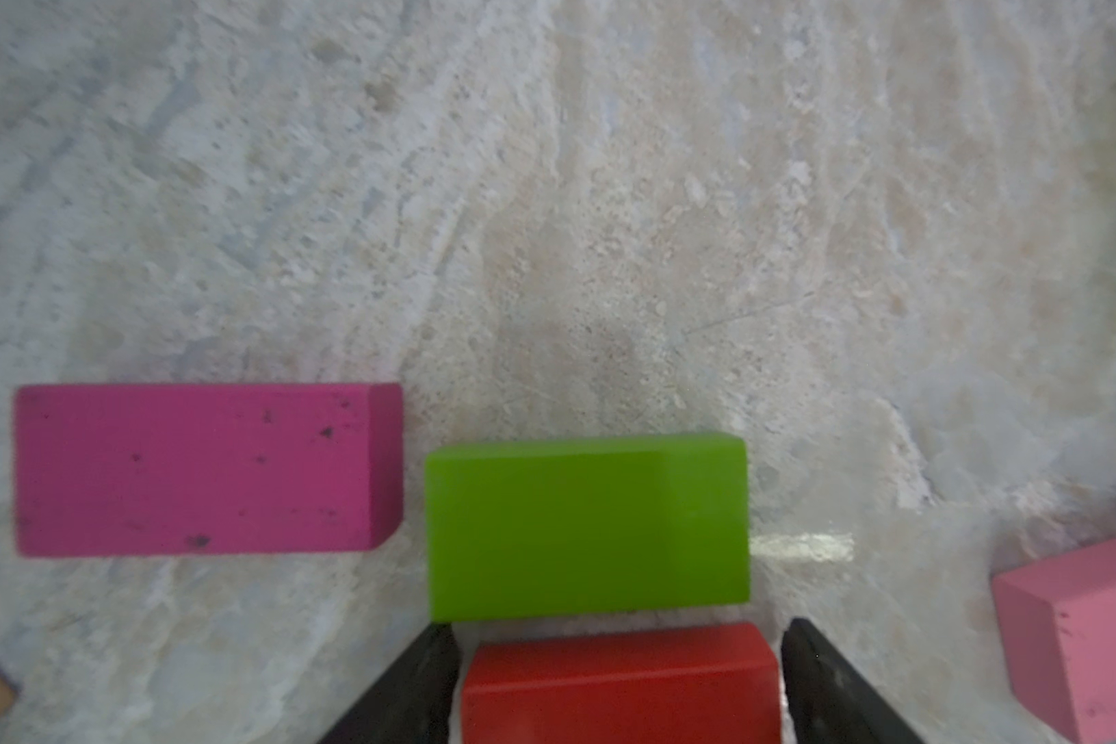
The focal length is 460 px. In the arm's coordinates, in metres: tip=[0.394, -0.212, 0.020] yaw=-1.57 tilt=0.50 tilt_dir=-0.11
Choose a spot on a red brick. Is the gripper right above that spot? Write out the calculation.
Red brick: pixel (619, 701)
Where the gripper would land: (623, 636)
Error right in the image ≈ -0.002 m
Error up in the image ≈ -0.007 m
Image right, in the arm's axes = (cos(yaw), sin(yaw)) = (cos(-1.57), sin(-1.57)) = (0.001, -1.000)
Image up, in the arm's axes = (-sin(yaw), cos(yaw)) = (1.000, 0.001)
Move = error right * image right + error up * image up = -0.002 * (0.001, -1.000) + (-0.007) * (1.000, 0.001) = (-0.007, 0.002) m
Goal = tip + move = (0.394, -0.212) + (-0.007, 0.002) = (0.387, -0.210) m
Distance to move = sqrt((-0.007)^2 + 0.002^2) = 0.007 m
Lined up (within 0.02 m)? 0.007 < 0.02, so yes
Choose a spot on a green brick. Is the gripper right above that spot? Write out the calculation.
Green brick: pixel (586, 527)
Where the gripper would land: (623, 636)
Error right in the image ≈ -0.008 m
Error up in the image ≈ 0.024 m
Image right, in the arm's axes = (cos(yaw), sin(yaw)) = (cos(-1.57), sin(-1.57)) = (0.001, -1.000)
Image up, in the arm's axes = (-sin(yaw), cos(yaw)) = (1.000, 0.001)
Move = error right * image right + error up * image up = -0.008 * (0.001, -1.000) + 0.024 * (1.000, 0.001) = (0.024, 0.008) m
Goal = tip + move = (0.394, -0.212) + (0.024, 0.008) = (0.418, -0.204) m
Distance to move = sqrt(0.024^2 + 0.008^2) = 0.025 m
Lined up (within 0.02 m)? 0.025 >= 0.02, so no
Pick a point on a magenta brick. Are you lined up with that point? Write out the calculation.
Magenta brick: pixel (196, 470)
Where the gripper would land: (623, 636)
Error right in the image ≈ -0.076 m
Error up in the image ≈ 0.035 m
Image right, in the arm's axes = (cos(yaw), sin(yaw)) = (cos(-1.57), sin(-1.57)) = (0.001, -1.000)
Image up, in the arm's axes = (-sin(yaw), cos(yaw)) = (1.000, 0.001)
Move = error right * image right + error up * image up = -0.076 * (0.001, -1.000) + 0.035 * (1.000, 0.001) = (0.035, 0.076) m
Goal = tip + move = (0.394, -0.212) + (0.035, 0.076) = (0.429, -0.136) m
Distance to move = sqrt(0.035^2 + 0.076^2) = 0.084 m
Lined up (within 0.02 m)? 0.084 >= 0.02, so no
